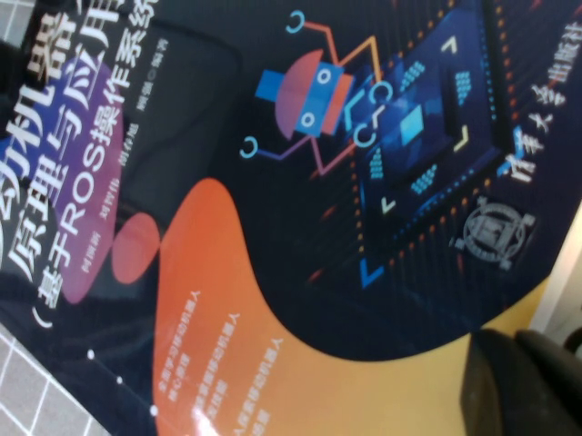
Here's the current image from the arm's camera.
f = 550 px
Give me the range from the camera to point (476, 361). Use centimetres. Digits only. 11.1
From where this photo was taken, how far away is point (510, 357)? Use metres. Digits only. 0.103
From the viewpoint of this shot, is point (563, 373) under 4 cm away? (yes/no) no
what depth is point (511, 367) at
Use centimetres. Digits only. 9.9
